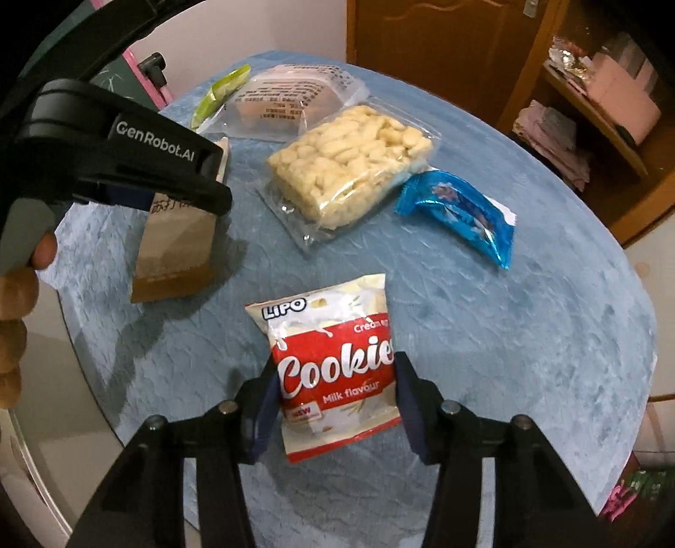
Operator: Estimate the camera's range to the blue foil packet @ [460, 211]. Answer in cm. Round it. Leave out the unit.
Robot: 13
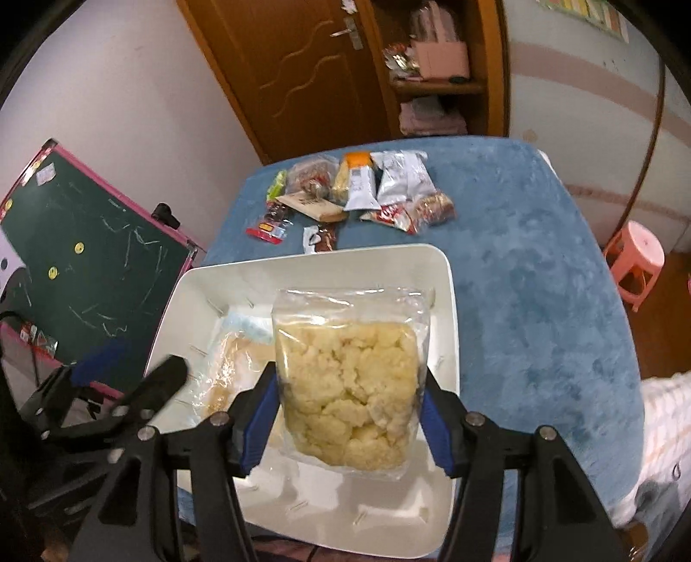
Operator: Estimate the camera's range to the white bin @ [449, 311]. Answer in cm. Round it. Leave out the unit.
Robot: 19
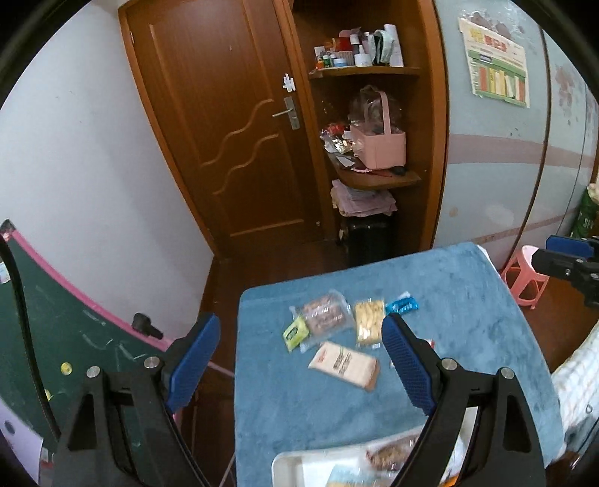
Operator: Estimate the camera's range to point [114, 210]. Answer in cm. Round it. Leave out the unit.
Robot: 74
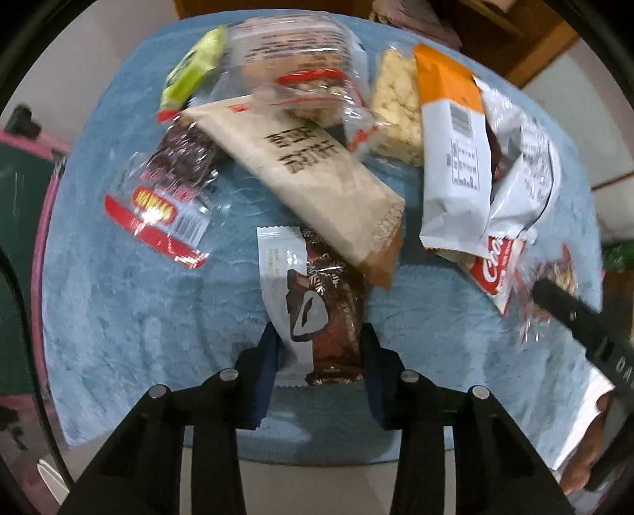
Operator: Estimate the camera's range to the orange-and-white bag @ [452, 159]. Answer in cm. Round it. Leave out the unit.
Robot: 9
